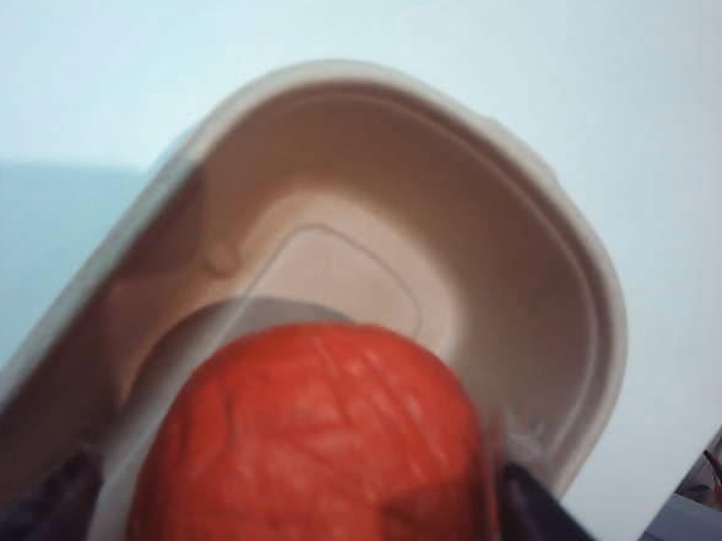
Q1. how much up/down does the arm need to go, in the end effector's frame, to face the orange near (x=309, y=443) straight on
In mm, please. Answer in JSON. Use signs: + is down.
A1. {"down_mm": -9}

